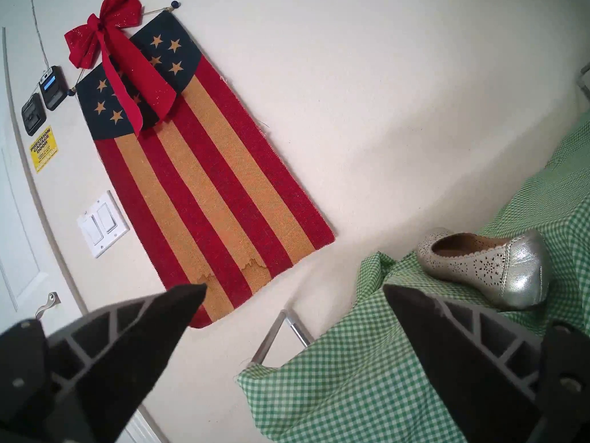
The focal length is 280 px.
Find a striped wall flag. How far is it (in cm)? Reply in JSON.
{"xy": [219, 214], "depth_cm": 55.6}
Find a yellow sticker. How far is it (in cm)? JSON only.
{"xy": [44, 147], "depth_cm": 64.9}
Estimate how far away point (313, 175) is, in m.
0.544
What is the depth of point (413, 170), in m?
0.519
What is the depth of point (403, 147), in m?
0.526
